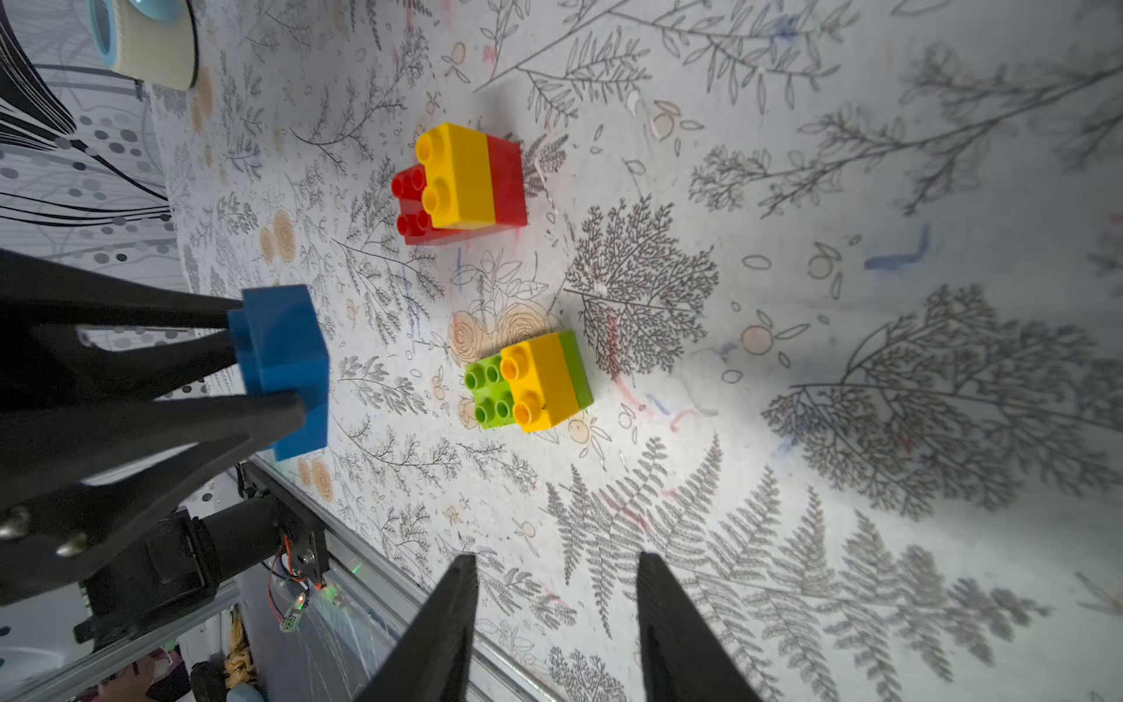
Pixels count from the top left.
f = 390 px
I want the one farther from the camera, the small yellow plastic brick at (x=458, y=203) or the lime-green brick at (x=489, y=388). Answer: The lime-green brick
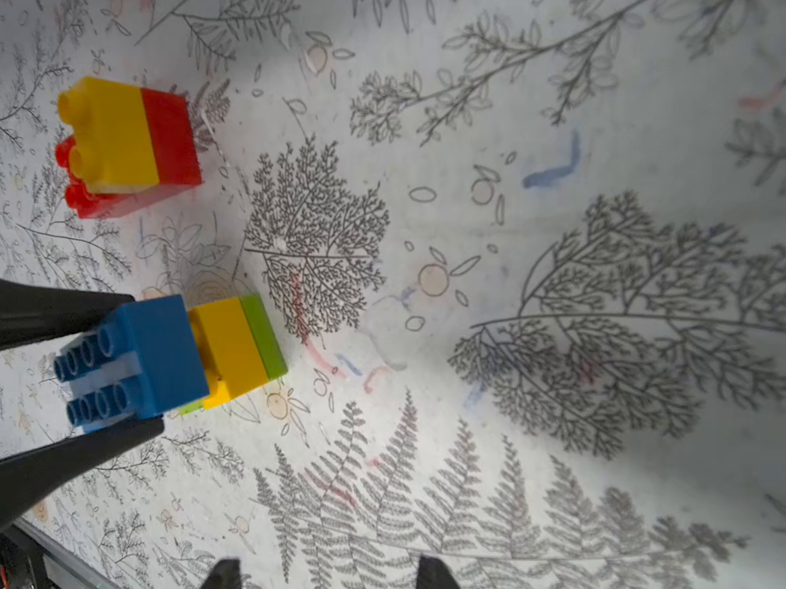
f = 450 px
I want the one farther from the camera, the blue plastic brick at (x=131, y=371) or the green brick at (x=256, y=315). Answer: The green brick
